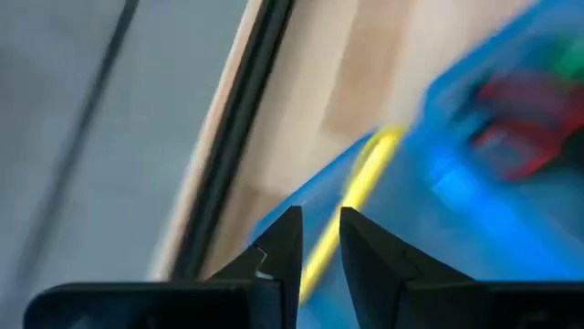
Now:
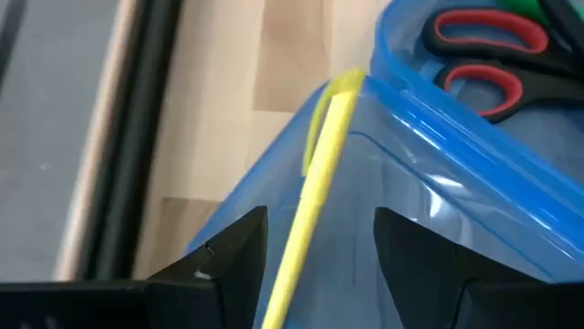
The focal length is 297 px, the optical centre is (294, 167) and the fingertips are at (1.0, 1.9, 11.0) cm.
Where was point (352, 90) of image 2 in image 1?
[393, 140]
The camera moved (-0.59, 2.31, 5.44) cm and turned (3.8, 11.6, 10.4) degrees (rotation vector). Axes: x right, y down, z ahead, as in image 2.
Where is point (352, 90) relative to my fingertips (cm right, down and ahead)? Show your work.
Same point in image 1: (393, 140)
Lens distortion: small
Corrected for the turn = (393, 140) rotated by (-3.8, -11.6, -10.4) degrees = (325, 149)
Parallax in y = 149 - 90 = 59 px
Pixels from centre = 149 - 167 = -18 px
Depth = (focal length * move down - pixels from centre * move ahead) / parallax = (297 * 2.31 - (-18) * 5.44) / 59 = (686.07 - (-97.92)) / 59 = 783.99 / 59 = 13.3 cm
Right of the camera = (x - centre x) * depth / focal length = (352 - 294) * 13.3 / 297 = 2.6 cm
Down from the camera = (y - centre y) * depth / focal length = (90 - 167) * 13.3 / 297 = -3.4 cm
Offset = (right, down, depth) - fingertips = (2.6, -3.4, 13.3) - (1.0, 1.9, 11.0) = (1.6, -5.3, 2.3) cm
Is that point where the fingertips would close? no
